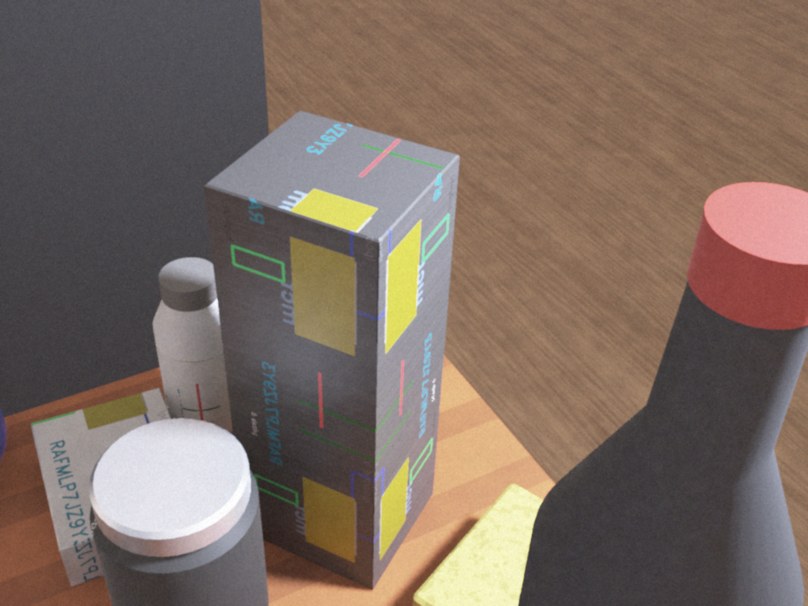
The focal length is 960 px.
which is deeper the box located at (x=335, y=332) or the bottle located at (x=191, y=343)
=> bottle
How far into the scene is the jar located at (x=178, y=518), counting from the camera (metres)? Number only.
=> 0.375
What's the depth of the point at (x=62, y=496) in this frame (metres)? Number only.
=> 0.476
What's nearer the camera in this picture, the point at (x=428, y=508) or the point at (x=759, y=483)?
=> point at (x=759, y=483)
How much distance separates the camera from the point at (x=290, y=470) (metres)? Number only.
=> 0.448
